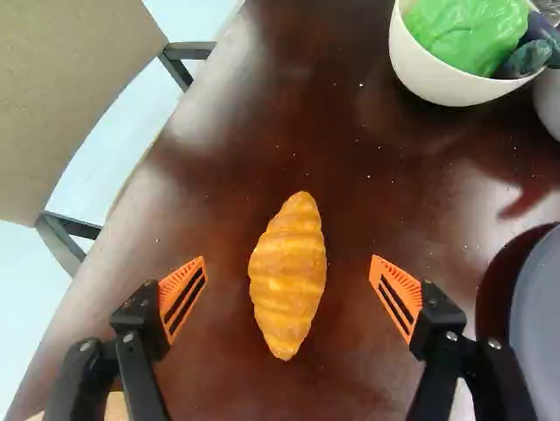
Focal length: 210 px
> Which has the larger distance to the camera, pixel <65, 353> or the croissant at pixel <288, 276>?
Pixel <65, 353>.
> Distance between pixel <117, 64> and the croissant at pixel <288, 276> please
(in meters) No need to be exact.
0.59 m.
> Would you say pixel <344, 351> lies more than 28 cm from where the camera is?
No.
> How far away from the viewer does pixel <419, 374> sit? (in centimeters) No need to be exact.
17 cm.
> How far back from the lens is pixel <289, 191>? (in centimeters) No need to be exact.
23 cm.
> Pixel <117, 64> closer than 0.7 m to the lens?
Yes.
